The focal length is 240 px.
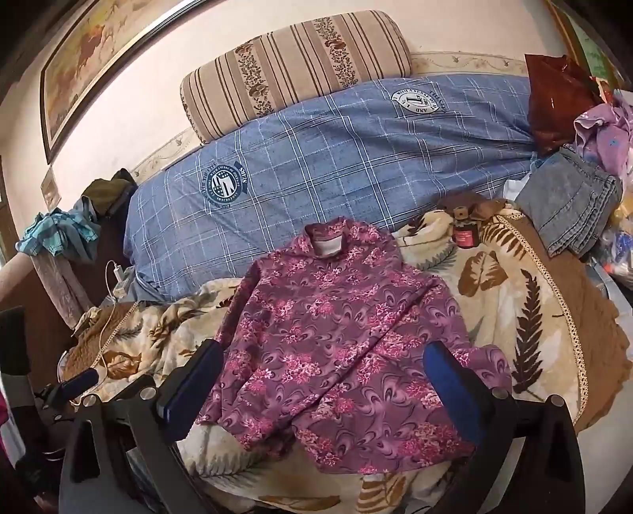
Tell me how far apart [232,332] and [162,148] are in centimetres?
91.5

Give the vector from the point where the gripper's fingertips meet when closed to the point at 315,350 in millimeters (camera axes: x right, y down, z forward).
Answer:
(-9, 82, 221)

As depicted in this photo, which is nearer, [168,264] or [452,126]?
[452,126]

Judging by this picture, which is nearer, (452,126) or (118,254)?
(452,126)

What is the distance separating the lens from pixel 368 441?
0.732 feet

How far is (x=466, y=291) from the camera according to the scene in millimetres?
354

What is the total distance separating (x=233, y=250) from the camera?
657 millimetres

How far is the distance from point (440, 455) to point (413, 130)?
0.64 metres

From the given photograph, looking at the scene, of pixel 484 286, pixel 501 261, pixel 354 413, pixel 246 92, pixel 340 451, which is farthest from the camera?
pixel 246 92

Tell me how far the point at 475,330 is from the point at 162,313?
2.495ft

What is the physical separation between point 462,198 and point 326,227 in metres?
0.34

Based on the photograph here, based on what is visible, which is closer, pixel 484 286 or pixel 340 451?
pixel 340 451

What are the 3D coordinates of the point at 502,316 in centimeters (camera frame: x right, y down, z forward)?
(25.4, 6.5, 26.8)

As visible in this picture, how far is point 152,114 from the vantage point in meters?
0.72

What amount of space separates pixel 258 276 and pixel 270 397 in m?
0.34

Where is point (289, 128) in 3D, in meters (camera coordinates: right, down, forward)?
(-0.084, -0.378, 0.564)

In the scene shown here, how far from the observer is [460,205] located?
483 mm

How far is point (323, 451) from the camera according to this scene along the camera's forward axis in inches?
8.88

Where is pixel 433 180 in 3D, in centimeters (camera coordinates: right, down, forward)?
(28.0, -22.4, 53.2)

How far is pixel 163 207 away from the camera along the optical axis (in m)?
0.67

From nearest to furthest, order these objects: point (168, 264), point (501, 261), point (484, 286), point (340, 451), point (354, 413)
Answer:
1. point (340, 451)
2. point (354, 413)
3. point (484, 286)
4. point (501, 261)
5. point (168, 264)

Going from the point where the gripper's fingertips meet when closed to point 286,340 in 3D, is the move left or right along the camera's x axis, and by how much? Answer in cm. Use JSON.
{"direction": "left", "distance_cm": 5.7}

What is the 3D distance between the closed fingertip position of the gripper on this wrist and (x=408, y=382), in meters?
0.18

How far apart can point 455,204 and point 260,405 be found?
562mm

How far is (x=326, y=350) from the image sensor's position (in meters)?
0.34

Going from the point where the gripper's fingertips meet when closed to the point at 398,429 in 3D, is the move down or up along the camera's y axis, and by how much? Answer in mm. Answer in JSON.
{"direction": "down", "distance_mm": 135}

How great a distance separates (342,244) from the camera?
56.0cm
